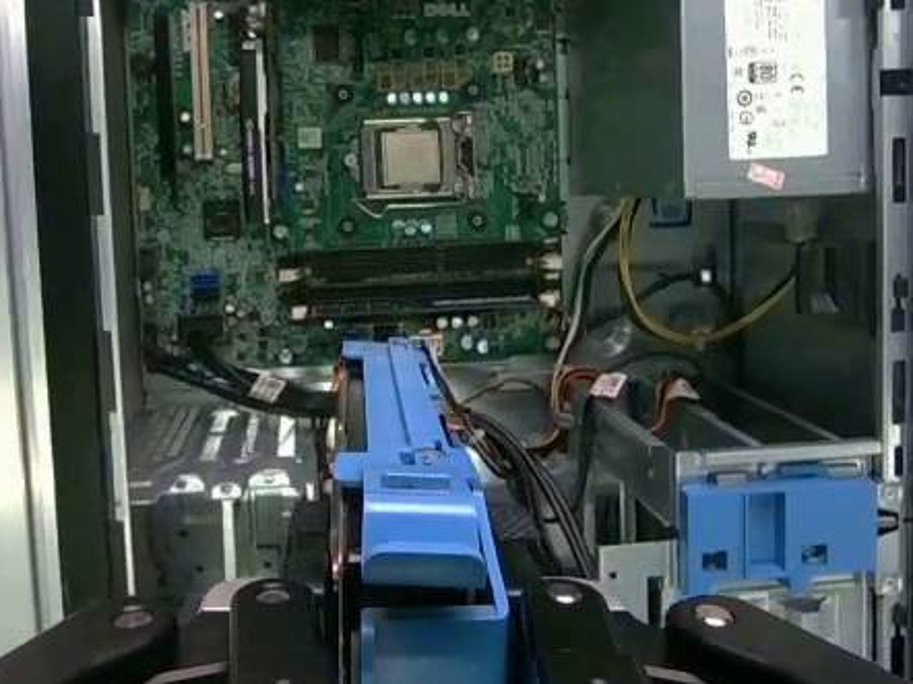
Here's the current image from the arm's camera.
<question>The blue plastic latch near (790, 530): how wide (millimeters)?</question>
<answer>43 mm.</answer>
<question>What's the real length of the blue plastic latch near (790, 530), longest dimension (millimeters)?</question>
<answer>83 mm.</answer>
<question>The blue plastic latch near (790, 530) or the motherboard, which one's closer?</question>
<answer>The blue plastic latch.</answer>
